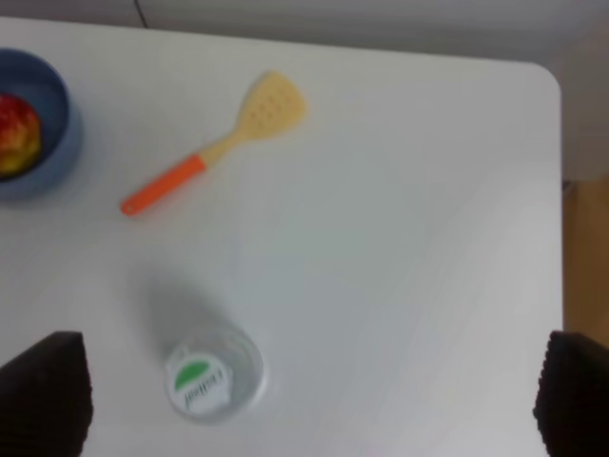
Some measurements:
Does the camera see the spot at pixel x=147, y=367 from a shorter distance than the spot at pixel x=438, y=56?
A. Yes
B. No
A.
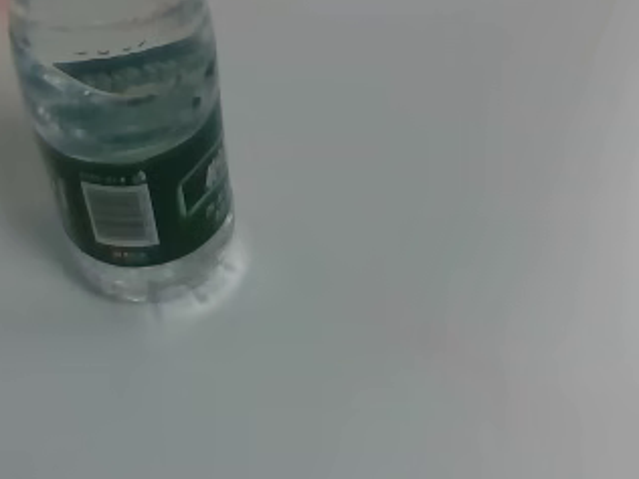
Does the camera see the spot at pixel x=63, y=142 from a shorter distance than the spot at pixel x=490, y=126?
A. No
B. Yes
B.
